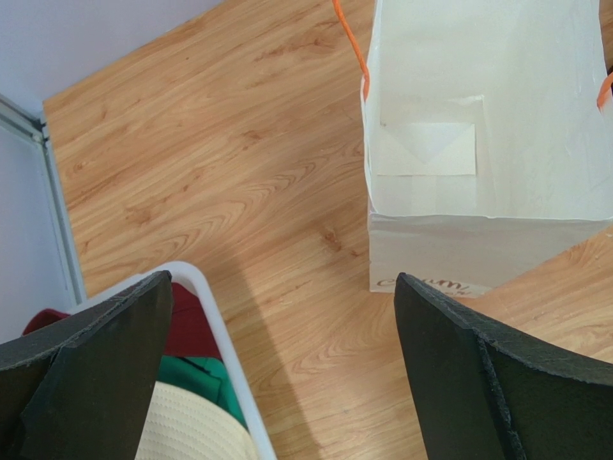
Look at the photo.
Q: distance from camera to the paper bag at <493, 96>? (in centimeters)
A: That's 42.1 cm.
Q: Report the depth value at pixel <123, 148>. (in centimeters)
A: Pixel <123, 148> sits about 58.8 cm away.
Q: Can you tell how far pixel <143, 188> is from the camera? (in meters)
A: Maybe 0.562 m.
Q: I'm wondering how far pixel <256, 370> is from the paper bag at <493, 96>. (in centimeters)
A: I'd say 38.2 cm.
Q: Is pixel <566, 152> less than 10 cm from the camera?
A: No
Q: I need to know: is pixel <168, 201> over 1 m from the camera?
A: No
